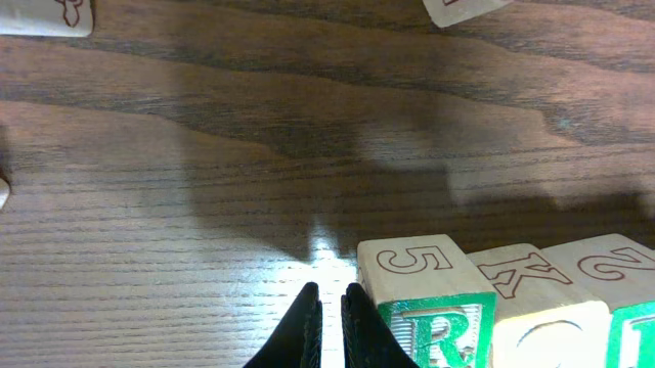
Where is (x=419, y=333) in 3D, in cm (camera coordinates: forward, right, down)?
(7.9, 2.1, 3.6)

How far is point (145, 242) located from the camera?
101 millimetres

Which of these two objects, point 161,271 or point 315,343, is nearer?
point 315,343

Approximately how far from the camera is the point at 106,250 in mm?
100

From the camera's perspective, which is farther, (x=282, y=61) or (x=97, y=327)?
(x=97, y=327)

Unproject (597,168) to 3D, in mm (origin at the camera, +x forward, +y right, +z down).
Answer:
(105, 85, -5)

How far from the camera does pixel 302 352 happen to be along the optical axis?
6.1 cm

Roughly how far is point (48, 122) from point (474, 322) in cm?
12.1

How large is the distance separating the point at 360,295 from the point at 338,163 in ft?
0.123

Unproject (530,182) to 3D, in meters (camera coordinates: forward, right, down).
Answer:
(0.104, 0.063, -0.001)

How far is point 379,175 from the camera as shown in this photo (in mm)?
100

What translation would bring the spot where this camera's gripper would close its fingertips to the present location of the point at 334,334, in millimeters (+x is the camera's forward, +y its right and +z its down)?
(22, 2, 19)

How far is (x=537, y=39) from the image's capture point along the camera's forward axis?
0.091m

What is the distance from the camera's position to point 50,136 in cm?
8.9

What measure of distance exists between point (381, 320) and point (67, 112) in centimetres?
9.5

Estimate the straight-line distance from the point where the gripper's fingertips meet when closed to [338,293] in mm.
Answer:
17

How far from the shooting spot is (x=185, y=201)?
0.098 m

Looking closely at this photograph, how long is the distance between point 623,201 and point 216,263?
0.135 metres

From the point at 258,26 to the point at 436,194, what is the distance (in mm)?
70

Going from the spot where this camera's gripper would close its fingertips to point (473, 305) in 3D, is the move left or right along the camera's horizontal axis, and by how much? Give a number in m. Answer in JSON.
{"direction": "right", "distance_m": 0.035}

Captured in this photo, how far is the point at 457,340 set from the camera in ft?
0.263

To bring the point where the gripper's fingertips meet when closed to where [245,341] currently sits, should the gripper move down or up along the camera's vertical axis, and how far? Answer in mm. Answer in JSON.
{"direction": "down", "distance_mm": 21}

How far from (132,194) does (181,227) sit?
0.054ft

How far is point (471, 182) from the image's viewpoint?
10.3 cm

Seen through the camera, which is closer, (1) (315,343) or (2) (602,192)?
(1) (315,343)
